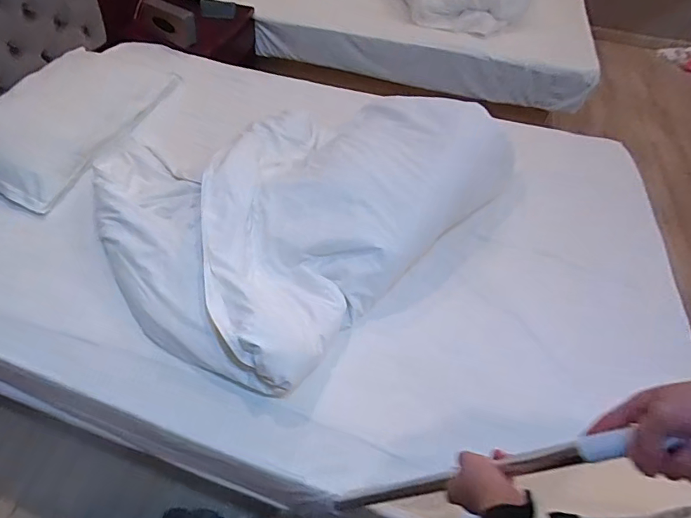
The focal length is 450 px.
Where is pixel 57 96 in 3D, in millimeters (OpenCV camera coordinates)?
(-1037, -585, 1439)

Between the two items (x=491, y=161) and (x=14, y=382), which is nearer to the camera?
(x=14, y=382)

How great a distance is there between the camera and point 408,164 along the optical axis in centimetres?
126.1

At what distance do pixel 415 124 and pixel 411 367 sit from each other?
721mm

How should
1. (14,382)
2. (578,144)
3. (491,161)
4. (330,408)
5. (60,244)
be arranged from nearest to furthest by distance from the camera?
(330,408) → (14,382) → (60,244) → (491,161) → (578,144)

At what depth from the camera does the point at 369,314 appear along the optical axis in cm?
107.9

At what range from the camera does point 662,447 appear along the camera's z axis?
1.510 ft

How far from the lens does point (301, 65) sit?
8.356 feet

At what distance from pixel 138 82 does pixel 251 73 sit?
523mm

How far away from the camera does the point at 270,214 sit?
1.110 metres

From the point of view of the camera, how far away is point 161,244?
1.032 meters

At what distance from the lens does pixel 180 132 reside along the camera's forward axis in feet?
4.935

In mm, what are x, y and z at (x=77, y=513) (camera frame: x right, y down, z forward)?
(-732, 688, 1196)

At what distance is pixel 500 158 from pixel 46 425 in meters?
1.603

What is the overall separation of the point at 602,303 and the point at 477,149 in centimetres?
52.2

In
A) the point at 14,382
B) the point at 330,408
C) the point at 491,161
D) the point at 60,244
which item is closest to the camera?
the point at 330,408

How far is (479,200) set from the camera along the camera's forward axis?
1345mm

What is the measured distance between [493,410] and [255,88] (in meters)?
1.587

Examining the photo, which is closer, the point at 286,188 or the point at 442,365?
the point at 442,365

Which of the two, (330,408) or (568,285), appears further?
(568,285)

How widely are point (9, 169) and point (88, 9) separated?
107.9 cm

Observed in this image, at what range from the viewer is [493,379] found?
1038 mm

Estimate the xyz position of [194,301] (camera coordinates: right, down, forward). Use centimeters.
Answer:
(-33.7, 9.0, 95.9)
